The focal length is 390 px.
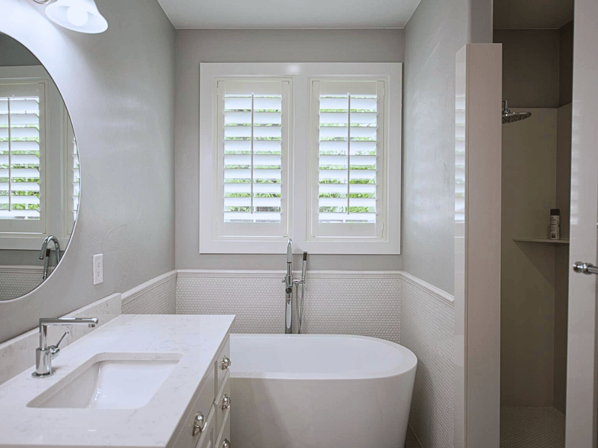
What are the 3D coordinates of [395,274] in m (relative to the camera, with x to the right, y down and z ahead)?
(0.70, 0.37, 2.90)

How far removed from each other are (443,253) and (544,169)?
49.8 inches

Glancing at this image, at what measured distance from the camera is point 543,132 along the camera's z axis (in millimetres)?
2763

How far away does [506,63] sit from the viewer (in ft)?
9.22

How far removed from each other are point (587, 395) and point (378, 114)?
84.3 inches

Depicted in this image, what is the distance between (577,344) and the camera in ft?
3.96

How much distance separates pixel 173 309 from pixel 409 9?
102 inches

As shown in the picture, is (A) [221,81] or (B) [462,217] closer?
(B) [462,217]

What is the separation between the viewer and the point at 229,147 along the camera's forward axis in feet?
9.31

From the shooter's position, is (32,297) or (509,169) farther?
(509,169)

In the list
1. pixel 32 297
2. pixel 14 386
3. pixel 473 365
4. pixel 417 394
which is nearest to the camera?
pixel 14 386

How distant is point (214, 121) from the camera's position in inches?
112

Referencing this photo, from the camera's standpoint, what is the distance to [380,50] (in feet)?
9.42

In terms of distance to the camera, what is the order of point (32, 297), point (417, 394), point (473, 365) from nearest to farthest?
point (32, 297) < point (473, 365) < point (417, 394)

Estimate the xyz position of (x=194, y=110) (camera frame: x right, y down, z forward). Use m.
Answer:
(-0.76, -0.83, 2.85)

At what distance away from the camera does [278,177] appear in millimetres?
2844

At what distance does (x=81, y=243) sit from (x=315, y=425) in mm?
1397

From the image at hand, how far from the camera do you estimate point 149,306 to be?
2.30m

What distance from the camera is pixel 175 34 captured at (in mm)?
2834

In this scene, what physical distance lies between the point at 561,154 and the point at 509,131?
0.36 m

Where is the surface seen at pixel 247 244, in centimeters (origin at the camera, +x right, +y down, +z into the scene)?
(-38, 15, 287)

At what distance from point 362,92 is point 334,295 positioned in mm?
1495

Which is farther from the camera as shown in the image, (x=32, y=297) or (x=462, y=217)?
(x=462, y=217)
